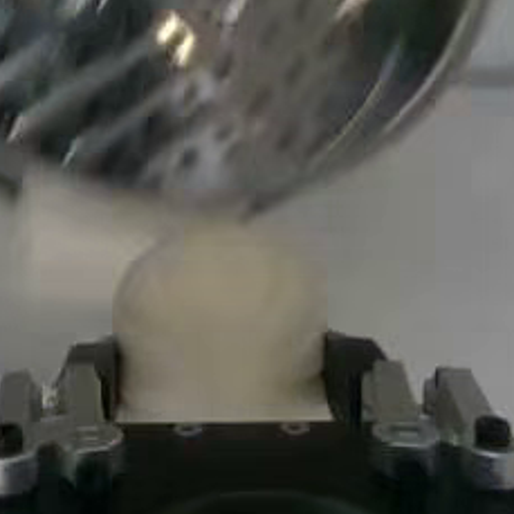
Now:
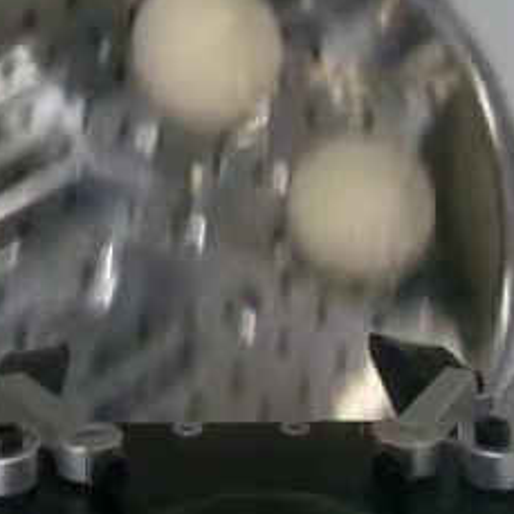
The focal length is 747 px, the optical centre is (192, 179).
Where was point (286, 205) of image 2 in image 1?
out of view
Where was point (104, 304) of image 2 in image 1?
[81, 7]
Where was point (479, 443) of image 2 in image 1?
on the gripper
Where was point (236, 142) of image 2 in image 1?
out of view
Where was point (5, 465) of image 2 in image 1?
on the gripper
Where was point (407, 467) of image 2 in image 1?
on the gripper
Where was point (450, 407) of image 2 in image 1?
on the gripper
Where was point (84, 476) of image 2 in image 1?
on the gripper
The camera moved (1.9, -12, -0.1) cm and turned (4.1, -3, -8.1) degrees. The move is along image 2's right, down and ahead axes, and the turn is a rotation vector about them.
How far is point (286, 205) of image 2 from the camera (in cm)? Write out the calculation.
Same point in image 1: out of view, so can't triangulate
Depth by eye ≈ 38.1 cm
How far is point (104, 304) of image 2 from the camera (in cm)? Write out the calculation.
Same point in image 1: (81, 7)
Lens distortion: small
Corrected for the turn = (81, 7) rotated by (-4.1, 3, 8.1) degrees = (143, 52)
Disparity in y = 52 - 304 = -252 px
Pixels from centre = 52 - 179 = -127 px
Depth = (focal length * move down - pixels from centre * move ahead) / disparity = (747 * (-12) - (-127) * (-0.1)) / (-252) = (-8964 - 12.7) / (-252) = -8976.7 / (-252) = 35.6 cm
